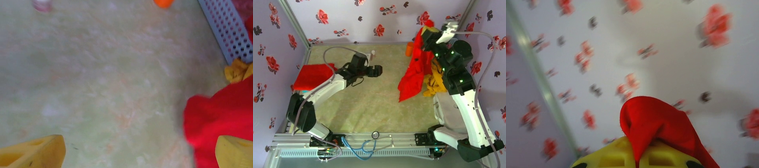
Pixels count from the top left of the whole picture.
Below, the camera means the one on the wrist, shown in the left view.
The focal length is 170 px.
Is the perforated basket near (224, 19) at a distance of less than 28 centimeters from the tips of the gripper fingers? no
